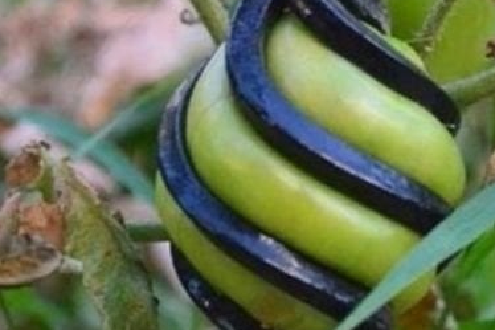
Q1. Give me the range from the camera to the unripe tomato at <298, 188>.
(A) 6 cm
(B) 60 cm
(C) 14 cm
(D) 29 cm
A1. B

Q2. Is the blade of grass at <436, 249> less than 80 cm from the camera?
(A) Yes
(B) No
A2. A

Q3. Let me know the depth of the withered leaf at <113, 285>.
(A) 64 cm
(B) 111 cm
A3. A

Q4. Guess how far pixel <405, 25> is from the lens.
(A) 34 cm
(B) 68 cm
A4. B

